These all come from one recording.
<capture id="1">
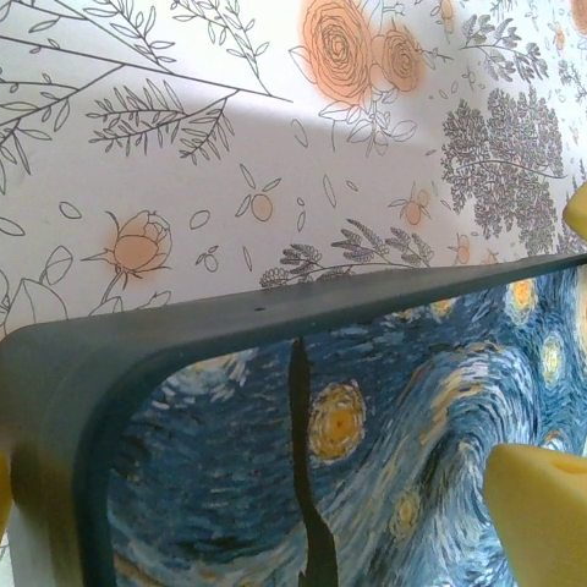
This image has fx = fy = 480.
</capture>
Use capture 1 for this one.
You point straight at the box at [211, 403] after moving 0.005 m to the left and 0.033 m up.
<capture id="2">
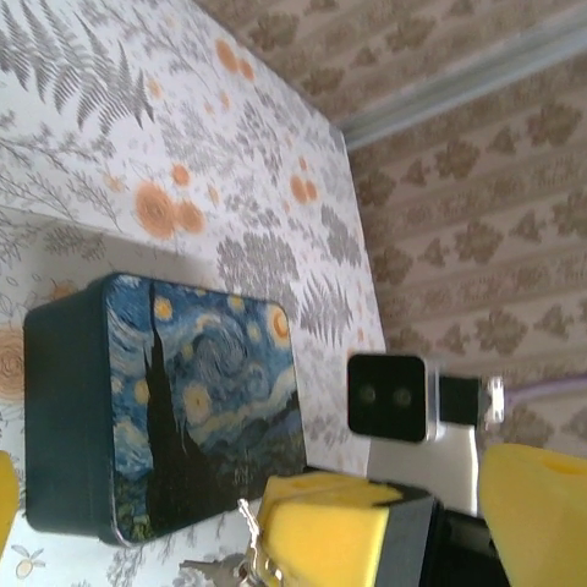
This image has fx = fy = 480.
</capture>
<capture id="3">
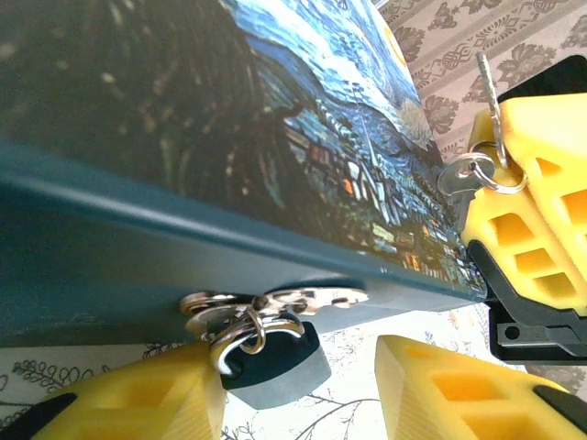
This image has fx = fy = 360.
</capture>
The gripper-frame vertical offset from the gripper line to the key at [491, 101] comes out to 0.060 m up.
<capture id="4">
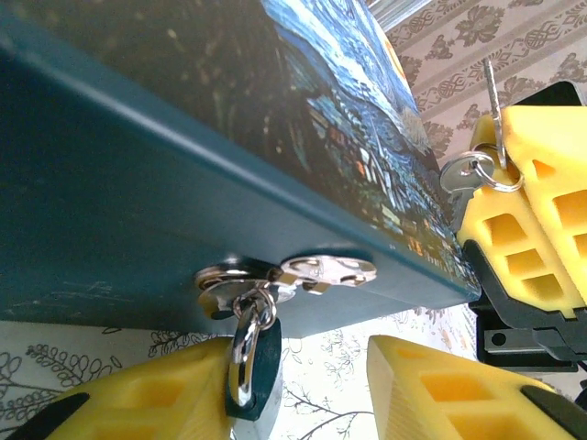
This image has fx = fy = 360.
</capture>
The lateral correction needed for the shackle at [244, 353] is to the left.
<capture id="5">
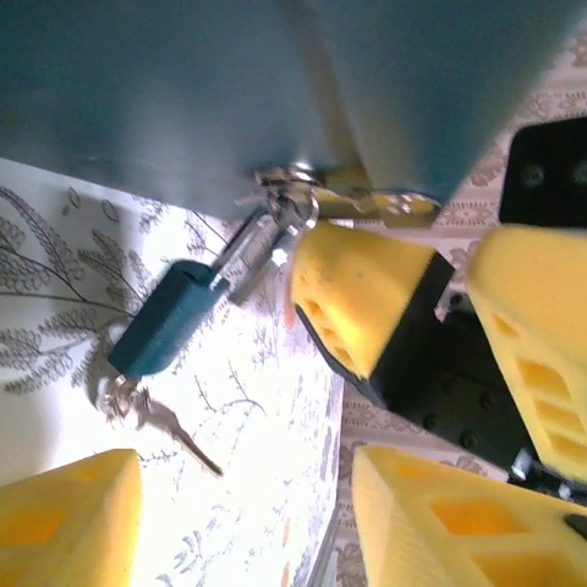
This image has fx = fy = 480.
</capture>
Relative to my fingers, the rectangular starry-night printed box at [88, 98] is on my left.
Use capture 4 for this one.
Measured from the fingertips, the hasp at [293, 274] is 0.037 m away.
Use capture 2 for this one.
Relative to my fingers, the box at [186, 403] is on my left.
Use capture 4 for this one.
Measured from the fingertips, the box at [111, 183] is 0.070 m away.
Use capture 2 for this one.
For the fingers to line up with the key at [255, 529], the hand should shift 0.003 m to the right.
